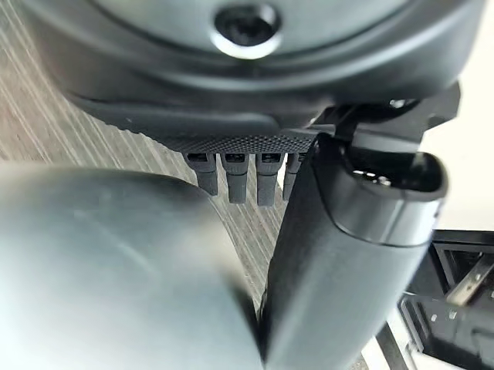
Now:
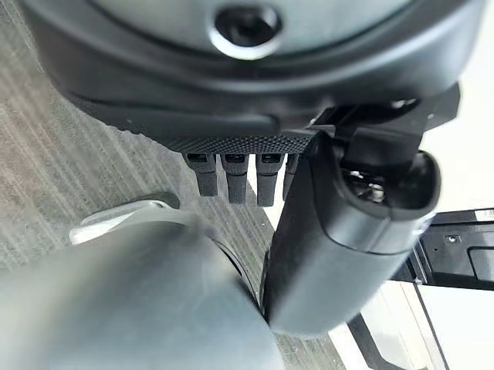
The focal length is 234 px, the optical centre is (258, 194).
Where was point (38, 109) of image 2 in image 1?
hidden
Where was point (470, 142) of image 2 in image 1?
out of view
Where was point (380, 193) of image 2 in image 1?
on the gripper
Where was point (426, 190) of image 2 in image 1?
on the gripper
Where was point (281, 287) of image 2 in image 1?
on the gripper
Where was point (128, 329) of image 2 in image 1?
out of view
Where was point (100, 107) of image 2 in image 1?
on the gripper
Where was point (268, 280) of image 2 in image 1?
on the gripper
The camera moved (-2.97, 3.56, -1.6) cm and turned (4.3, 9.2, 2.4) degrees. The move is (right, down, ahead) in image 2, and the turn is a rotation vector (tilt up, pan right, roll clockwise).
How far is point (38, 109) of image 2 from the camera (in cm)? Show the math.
Same point in image 1: hidden, so can't triangulate
Estimated depth ≈ 46.4 cm
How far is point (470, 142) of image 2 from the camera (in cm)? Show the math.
Same point in image 1: out of view, so can't triangulate
Estimated depth ≈ 29.7 cm
